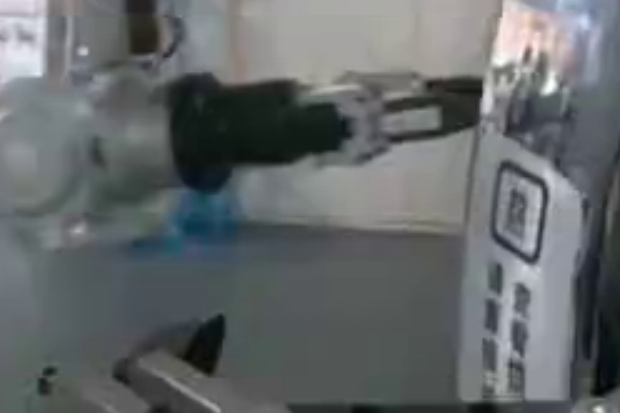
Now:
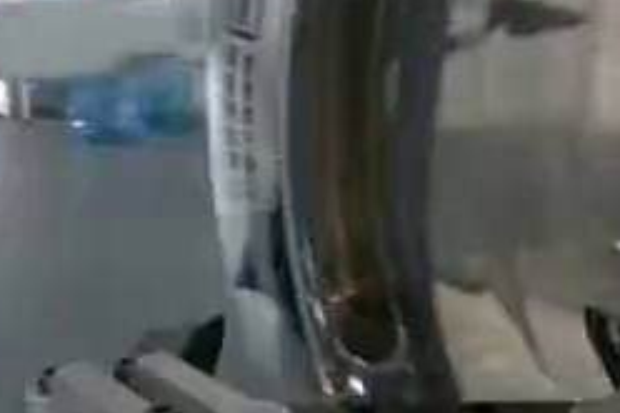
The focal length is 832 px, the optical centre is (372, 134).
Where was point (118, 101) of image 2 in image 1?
[156, 206]
